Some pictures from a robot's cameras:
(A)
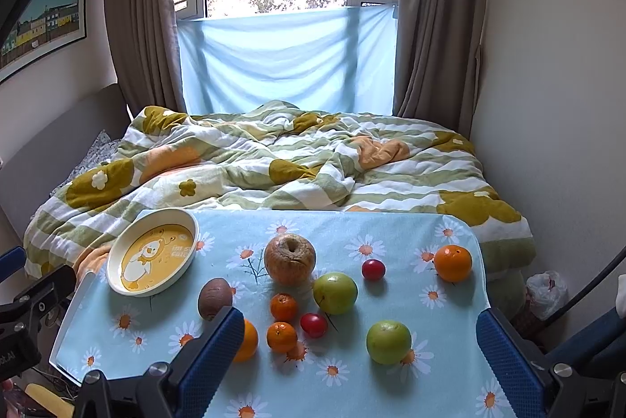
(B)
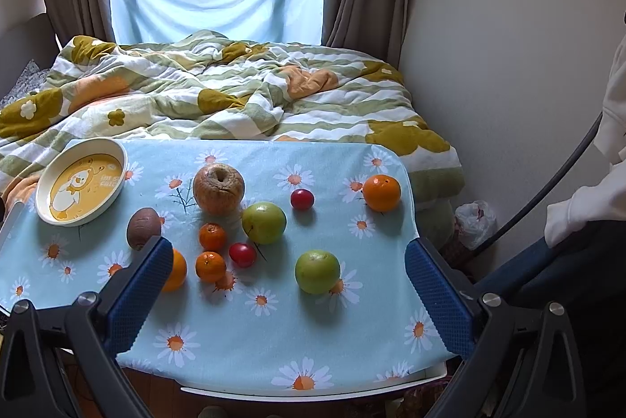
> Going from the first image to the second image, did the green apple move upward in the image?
yes
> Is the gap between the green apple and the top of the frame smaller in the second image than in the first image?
yes
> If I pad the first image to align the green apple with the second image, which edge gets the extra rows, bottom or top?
bottom
